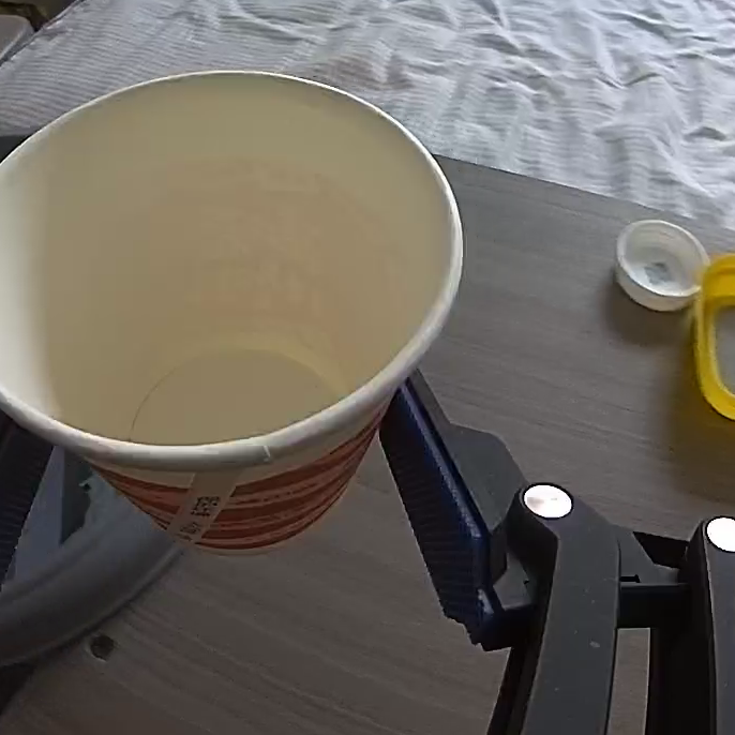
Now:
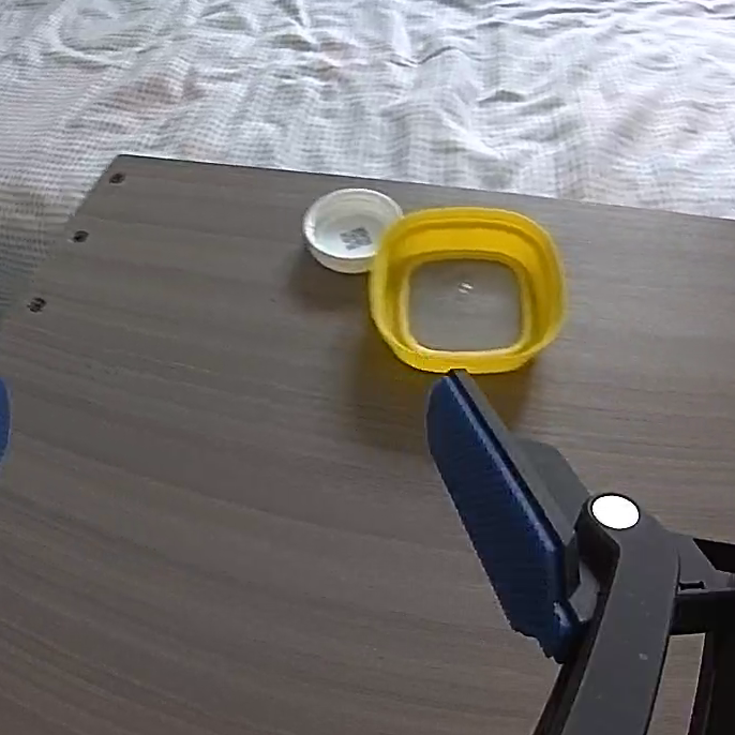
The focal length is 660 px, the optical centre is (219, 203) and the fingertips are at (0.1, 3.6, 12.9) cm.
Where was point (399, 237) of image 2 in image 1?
[708, 278]
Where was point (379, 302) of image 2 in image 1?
[700, 346]
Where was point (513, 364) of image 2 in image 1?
out of view
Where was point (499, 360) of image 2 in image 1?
out of view
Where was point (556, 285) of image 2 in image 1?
out of view
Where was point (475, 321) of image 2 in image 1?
out of view
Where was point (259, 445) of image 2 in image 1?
[585, 489]
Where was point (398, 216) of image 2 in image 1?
[703, 256]
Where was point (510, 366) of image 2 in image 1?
out of view
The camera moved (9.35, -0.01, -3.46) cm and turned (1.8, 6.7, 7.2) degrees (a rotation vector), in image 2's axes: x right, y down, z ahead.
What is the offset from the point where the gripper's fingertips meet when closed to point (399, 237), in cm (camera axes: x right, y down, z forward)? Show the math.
Same point in image 1: (708, 278)
Lens distortion: too large to triangulate
Estimated depth ≈ 25.1 cm
Right of the camera ≈ 7.0 cm
Down from the camera ≈ 1.3 cm
From the fingertips = (right, down, depth) - fingertips = (7.0, 1.3, 25.1) - (0.1, 3.6, 12.9) = (6.9, -2.3, 12.2) cm
Between the fingers? no
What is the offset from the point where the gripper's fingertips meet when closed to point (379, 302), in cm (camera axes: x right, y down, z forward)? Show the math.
Same point in image 1: (700, 346)
Lens distortion: too large to triangulate
Estimated depth ≈ 23.1 cm
Right of the camera ≈ 5.8 cm
Down from the camera ≈ 3.6 cm
From the fingertips = (right, down, depth) - fingertips = (5.8, 3.6, 23.1) - (0.1, 3.6, 12.9) = (5.7, 0.0, 10.2) cm
Between the fingers? no
